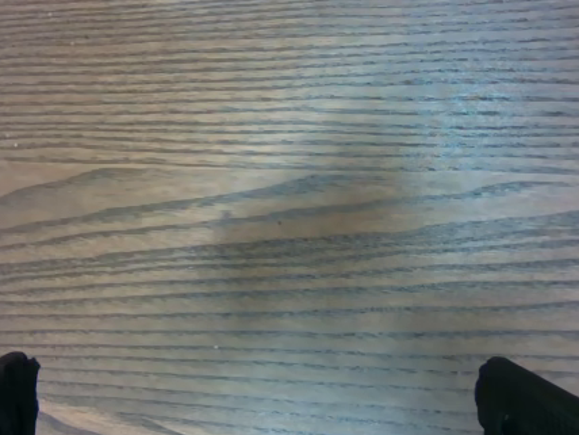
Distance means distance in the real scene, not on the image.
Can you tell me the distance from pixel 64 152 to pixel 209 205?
0.077 meters

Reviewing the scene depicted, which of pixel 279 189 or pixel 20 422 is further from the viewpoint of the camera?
pixel 279 189

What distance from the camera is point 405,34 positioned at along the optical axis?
17.0cm

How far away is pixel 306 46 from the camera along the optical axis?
178 mm

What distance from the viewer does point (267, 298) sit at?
0.189 metres

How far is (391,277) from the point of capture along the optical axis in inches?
7.04

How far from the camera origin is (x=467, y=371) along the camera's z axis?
17.6cm

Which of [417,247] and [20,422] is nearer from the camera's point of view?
[20,422]

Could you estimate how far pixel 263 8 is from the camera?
17.9 centimetres

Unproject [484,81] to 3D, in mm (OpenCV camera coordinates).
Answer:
(73, -50, 166)

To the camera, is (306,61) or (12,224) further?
(12,224)

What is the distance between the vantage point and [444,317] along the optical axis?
0.578 feet

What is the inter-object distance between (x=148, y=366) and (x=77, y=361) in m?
0.039

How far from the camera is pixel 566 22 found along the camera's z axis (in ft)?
0.525

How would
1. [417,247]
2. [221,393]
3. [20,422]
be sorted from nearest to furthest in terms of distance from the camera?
[20,422] < [417,247] < [221,393]

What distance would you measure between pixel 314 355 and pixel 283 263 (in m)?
0.041

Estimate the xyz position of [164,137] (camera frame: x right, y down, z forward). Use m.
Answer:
(-0.056, -0.035, 0.192)

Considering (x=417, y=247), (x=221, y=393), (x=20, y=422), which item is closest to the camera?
(x=20, y=422)

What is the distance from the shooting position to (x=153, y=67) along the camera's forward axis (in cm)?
19.1

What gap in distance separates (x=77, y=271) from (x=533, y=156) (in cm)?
20.2

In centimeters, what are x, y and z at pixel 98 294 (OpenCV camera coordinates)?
(-9.2, 3.7, 20.5)

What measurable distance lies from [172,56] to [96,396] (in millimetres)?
165

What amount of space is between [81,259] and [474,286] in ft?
0.572
